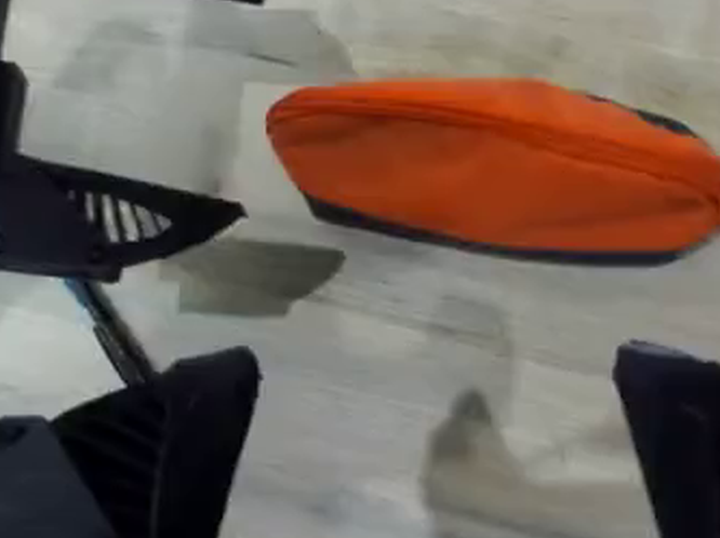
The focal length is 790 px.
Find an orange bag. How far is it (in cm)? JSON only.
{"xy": [511, 167], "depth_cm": 35.9}
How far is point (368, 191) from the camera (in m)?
0.396
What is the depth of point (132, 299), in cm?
46.4
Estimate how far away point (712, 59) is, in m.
0.434
